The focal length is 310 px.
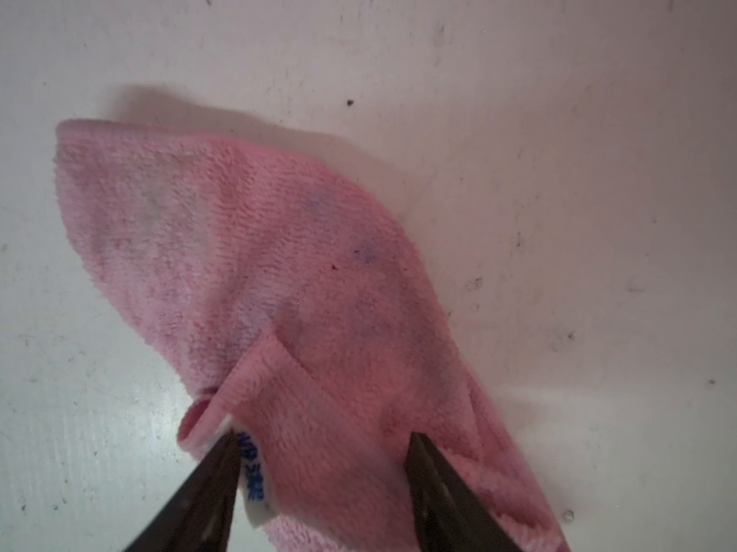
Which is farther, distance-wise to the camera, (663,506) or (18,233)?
(663,506)

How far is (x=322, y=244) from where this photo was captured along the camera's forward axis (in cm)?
10.2

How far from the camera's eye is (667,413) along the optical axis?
0.448 feet

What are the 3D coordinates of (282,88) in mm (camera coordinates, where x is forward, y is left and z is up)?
(107, 31, 62)

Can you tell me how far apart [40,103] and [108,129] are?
1.69 inches

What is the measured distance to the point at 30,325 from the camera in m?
0.110

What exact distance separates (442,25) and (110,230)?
5.09 inches

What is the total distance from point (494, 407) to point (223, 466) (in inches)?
4.12

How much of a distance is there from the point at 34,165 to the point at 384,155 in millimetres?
133

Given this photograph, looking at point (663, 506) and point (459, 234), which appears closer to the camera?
point (459, 234)

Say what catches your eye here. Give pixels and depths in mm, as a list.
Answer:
- pink cloth [257,239]: 96 mm

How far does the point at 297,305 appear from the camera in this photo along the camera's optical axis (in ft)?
0.329

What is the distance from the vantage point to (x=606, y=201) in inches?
4.85

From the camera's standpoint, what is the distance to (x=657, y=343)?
132 mm

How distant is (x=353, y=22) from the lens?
0.349 feet

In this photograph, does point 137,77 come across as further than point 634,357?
No

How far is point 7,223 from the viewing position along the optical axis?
103 mm

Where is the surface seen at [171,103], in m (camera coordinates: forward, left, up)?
(0.103, 0.071, 0.058)
